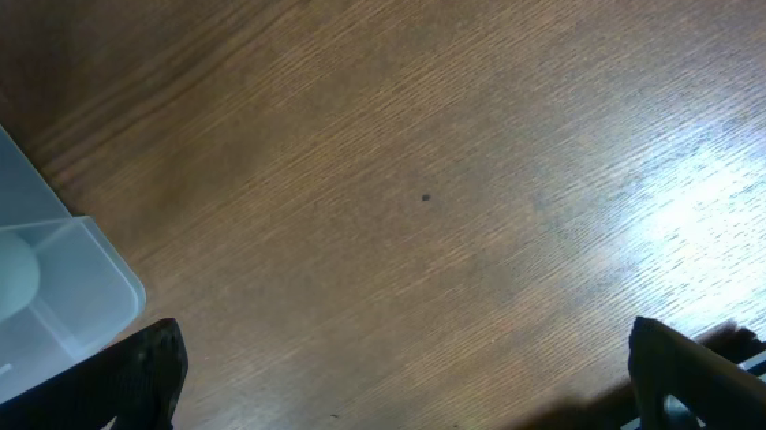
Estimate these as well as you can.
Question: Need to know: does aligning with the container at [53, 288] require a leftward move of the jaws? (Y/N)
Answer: Y

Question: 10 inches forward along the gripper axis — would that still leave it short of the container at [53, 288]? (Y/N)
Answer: N

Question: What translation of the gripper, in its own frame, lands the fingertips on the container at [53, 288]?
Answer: left by 9.2 inches; down by 4.6 inches; forward by 6.6 inches

